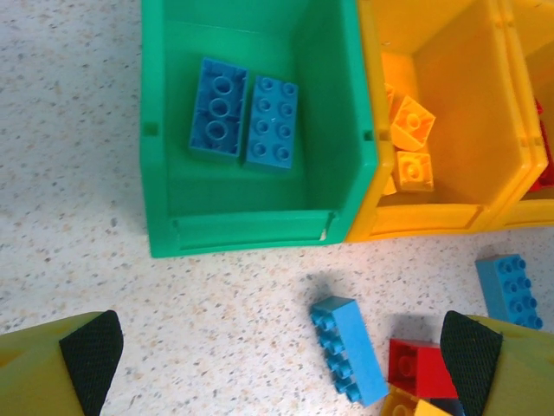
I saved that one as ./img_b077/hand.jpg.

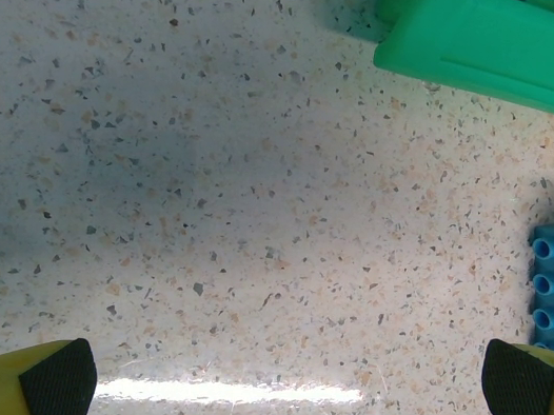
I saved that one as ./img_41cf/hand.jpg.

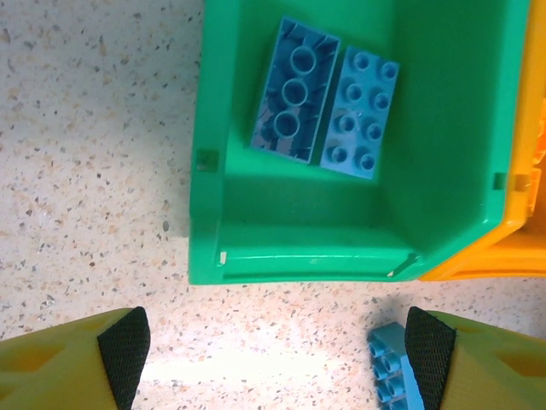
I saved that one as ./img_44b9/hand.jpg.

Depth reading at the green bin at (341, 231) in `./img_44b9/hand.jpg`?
17.8 cm

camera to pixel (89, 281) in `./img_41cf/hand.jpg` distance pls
12.8 cm

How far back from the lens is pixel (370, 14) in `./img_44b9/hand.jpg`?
18.9 cm

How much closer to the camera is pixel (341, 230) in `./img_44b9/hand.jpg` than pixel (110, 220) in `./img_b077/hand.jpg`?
3.1 cm

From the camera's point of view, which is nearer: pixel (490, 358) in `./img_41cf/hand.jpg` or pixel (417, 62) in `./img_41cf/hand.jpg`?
pixel (490, 358) in `./img_41cf/hand.jpg`

